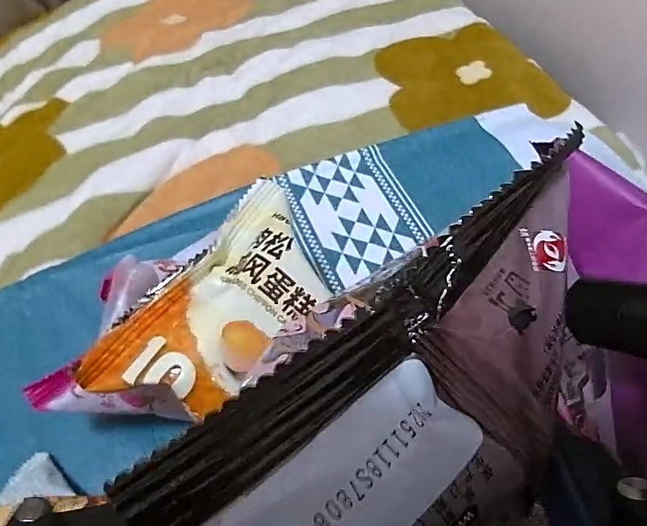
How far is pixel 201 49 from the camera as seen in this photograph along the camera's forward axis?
744 millimetres

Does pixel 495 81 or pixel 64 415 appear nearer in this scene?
pixel 64 415

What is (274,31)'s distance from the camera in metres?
0.755

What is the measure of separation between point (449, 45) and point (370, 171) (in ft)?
1.690

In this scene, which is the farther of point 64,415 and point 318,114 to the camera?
point 318,114

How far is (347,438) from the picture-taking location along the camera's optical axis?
0.233 ft

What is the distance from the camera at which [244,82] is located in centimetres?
67.6

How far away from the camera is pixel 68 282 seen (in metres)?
0.251

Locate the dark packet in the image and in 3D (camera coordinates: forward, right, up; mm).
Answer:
(371, 421), at (73, 7, -25)

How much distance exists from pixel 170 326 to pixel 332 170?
167 mm

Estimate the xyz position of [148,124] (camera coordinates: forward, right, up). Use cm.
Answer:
(63.8, -26.0, 20.0)

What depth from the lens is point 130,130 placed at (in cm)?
63.4

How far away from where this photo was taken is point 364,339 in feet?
0.251

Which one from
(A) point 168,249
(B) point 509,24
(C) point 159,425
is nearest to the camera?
(C) point 159,425

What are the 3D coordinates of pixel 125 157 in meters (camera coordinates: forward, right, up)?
(0.601, -0.276, 0.144)

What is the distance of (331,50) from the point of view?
0.705m

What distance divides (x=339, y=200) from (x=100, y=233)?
1.244 feet

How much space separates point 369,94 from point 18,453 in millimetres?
590
